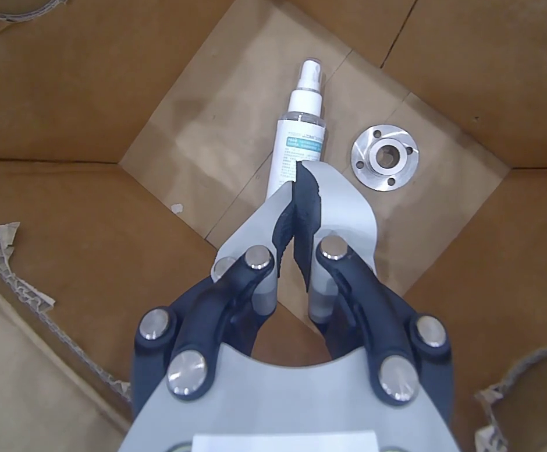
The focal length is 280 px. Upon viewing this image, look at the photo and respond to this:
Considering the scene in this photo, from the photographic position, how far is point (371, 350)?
0.066 m

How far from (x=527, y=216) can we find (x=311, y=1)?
22.3cm

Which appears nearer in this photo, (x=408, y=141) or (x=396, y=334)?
(x=396, y=334)

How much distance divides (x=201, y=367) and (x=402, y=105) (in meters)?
0.238

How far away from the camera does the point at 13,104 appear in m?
0.155

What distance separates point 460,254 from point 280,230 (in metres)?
0.178

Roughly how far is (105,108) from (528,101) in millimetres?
283

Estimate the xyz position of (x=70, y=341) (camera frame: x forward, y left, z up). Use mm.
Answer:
(130, 87, -49)

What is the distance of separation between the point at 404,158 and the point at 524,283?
11.3cm

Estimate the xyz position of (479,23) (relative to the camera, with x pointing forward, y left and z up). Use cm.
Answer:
(10.6, -9.6, 9.3)

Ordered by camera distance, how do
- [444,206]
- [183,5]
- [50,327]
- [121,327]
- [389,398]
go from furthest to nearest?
1. [444,206]
2. [183,5]
3. [121,327]
4. [50,327]
5. [389,398]

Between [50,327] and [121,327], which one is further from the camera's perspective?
[121,327]

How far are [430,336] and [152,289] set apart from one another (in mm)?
164

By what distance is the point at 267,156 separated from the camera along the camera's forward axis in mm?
251

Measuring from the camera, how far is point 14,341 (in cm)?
12.4

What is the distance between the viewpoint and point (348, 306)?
81 mm

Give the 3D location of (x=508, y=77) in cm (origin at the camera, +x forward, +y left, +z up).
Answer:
(12.3, -12.3, 7.7)

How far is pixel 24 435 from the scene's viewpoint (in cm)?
11.7

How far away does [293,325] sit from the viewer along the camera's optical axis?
10.26 inches

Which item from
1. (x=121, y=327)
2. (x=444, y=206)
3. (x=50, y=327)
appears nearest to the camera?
(x=50, y=327)

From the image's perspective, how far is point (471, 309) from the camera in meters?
0.167

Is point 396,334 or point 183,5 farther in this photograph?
point 183,5

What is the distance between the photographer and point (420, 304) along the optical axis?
219 millimetres
